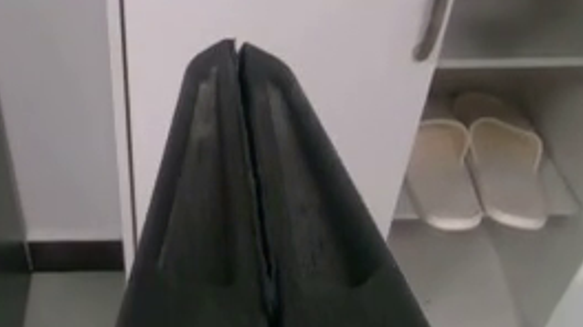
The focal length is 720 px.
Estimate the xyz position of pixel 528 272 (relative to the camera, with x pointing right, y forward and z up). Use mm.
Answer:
(270, 931, -125)

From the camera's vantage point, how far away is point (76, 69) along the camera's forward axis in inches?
33.72

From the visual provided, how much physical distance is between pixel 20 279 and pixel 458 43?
668mm

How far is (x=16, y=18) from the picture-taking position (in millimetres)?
794

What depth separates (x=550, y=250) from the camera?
2.887 feet

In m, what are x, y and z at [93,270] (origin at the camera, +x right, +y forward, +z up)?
(-0.304, 1.111, -0.163)

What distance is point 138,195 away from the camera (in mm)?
633

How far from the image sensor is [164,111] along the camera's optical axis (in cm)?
57.5

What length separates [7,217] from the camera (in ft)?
2.999

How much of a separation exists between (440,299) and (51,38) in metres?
0.574

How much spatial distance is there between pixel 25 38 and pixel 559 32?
1.842 ft

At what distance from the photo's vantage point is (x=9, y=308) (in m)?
0.945

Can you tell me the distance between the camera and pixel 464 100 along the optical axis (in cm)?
92.5

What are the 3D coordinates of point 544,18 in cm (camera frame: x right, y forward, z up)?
(23.4, 73.3, 13.8)

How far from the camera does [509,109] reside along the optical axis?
0.910m
